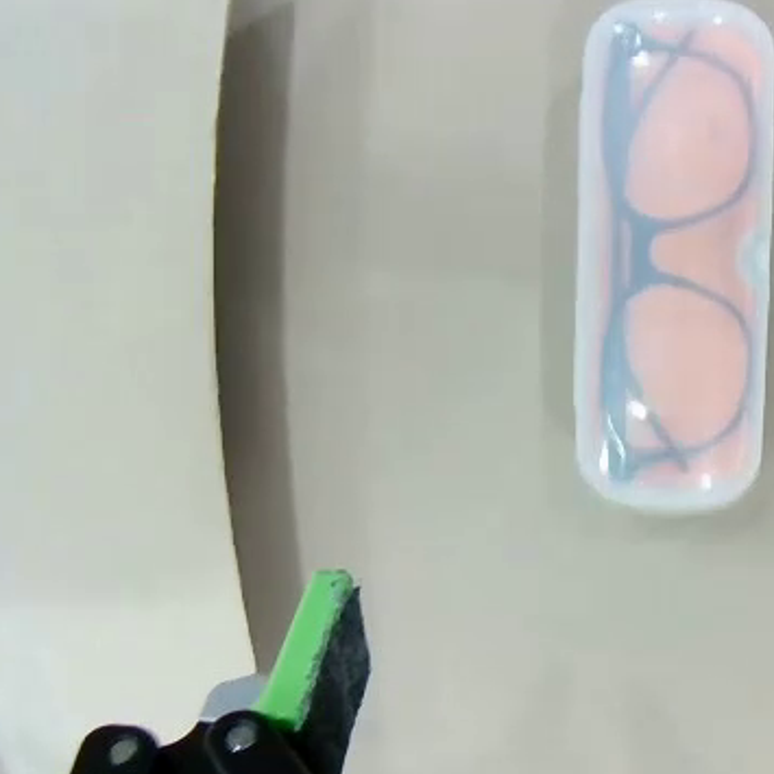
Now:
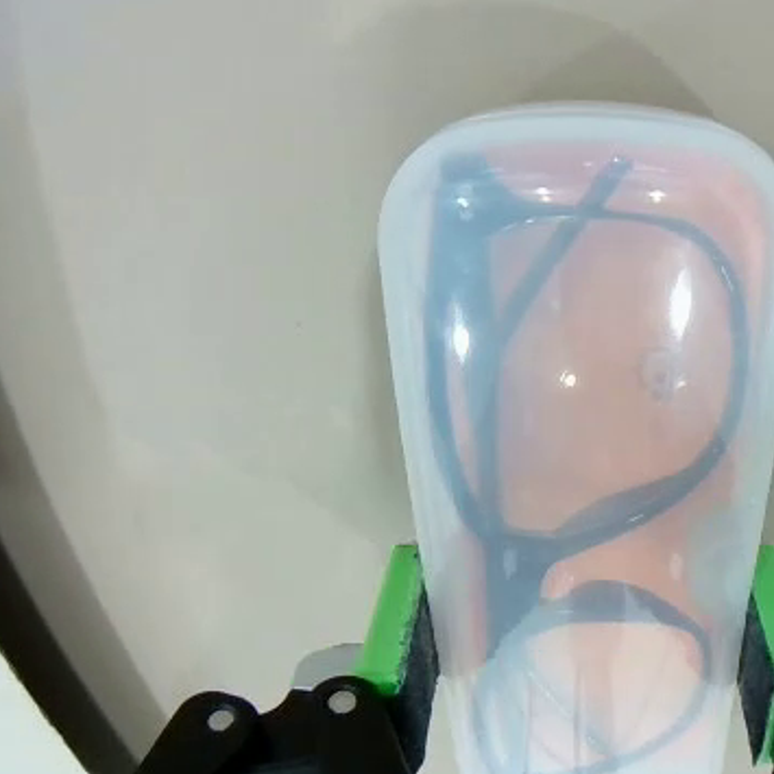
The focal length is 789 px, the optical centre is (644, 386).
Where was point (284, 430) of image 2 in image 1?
[496, 193]
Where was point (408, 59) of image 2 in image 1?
[614, 0]
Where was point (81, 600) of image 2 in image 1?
[278, 339]
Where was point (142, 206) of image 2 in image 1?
[448, 54]
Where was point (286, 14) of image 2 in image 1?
out of view
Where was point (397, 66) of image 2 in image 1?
[608, 2]
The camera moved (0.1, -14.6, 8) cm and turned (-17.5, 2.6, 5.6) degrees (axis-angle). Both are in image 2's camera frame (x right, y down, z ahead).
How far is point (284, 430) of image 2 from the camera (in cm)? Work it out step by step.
In image 1: (496, 193)
Lens distortion: too large to triangulate
Depth ≈ 15.1 cm
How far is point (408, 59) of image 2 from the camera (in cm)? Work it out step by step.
In image 1: (614, 0)
Lens distortion: too large to triangulate
Depth ≈ 11.8 cm
